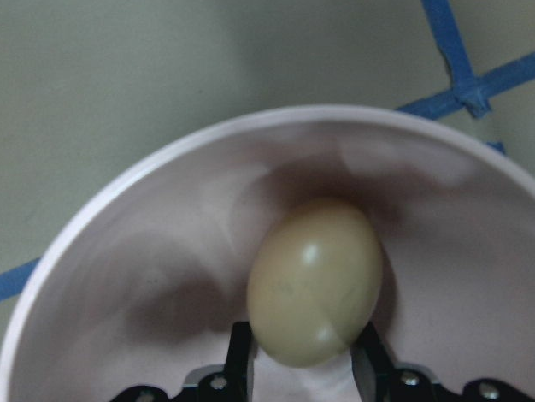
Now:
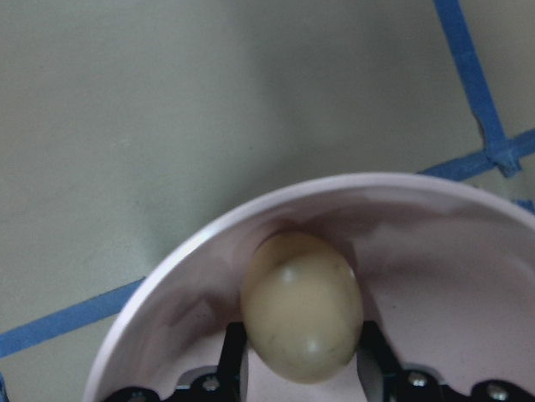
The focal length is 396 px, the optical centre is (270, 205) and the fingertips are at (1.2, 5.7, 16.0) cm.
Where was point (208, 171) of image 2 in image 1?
[155, 118]
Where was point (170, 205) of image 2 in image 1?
[115, 156]
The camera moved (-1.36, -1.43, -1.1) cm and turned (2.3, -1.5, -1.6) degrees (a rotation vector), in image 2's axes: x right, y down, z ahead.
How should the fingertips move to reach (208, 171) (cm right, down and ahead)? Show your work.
Match in image 1: (155, 118)
Lens distortion: small
Without the rotation = (155, 118) rotated by (-2.3, 1.5, 1.6) degrees = (169, 132)
Parallax in x = 169 − 208 = -39 px
Pixels from centre = 169 − 270 = -101 px
Depth = (focal length × move right − pixels from centre × move ahead) ÷ parallax = (396 × (-1.36) − (-101) × (-1.1)) ÷ (-39) = (-538.56 − 111.1) ÷ (-39) = -649.66 ÷ (-39) = 16.7 cm
Right of the camera = (x − centre x) × depth ÷ focal length = (208 − 270) × 16.7 ÷ 396 = -2.6 cm
Down from the camera = (y − centre y) × depth ÷ focal length = (171 − 205) × 16.7 ÷ 396 = -1.4 cm
Offset = (right, down, depth) − fingertips = (-2.6, -1.4, 16.7) − (1.2, 5.7, 16.0) = (-3.8, -7.1, 0.7) cm
Would the fingertips close on that exact spot? no
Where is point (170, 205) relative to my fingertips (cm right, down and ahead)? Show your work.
Match in image 1: (115, 156)
Lens distortion: small
Without the rotation = (115, 156) rotated by (-2.3, 1.5, 1.6) degrees = (129, 168)
Parallax in x = 129 − 170 = -41 px
Pixels from centre = 129 − 270 = -141 px
Depth = (focal length × move right − pixels from centre × move ahead) ÷ parallax = (396 × (-1.36) − (-141) × (-1.1)) ÷ (-41) = (-538.56 − 155.1) ÷ (-41) = -693.66 ÷ (-41) = 16.9 cm
Right of the camera = (x − centre x) × depth ÷ focal length = (170 − 270) × 16.9 ÷ 396 = -4.3 cm
Down from the camera = (y − centre y) × depth ÷ focal length = (205 − 205) × 16.9 ÷ 396 = 0.0 cm
Offset = (right, down, depth) − fingertips = (-4.3, 0.0, 16.9) − (1.2, 5.7, 16.0) = (-5.5, -5.7, 0.9) cm
Would the fingertips close on that exact spot? no
